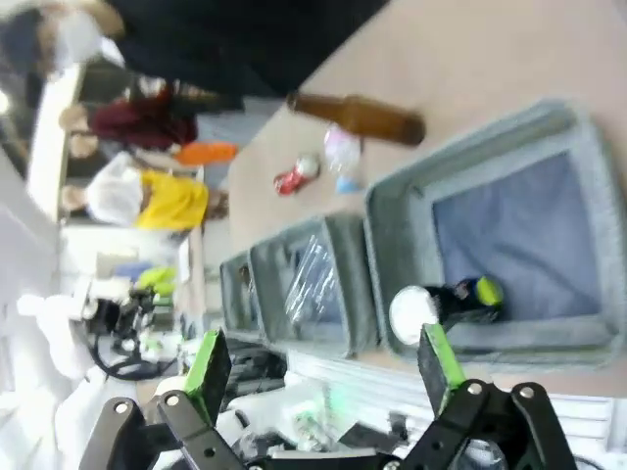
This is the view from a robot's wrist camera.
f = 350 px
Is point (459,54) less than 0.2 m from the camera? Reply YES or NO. NO.
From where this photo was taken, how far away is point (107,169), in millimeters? Roughly 2238 mm.
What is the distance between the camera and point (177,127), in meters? Roughly 1.931 m.
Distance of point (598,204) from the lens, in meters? Roughly 0.247 m.
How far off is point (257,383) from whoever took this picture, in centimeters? Roughly 236.6 cm.
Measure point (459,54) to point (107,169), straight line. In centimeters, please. Roughly 251.3 cm.
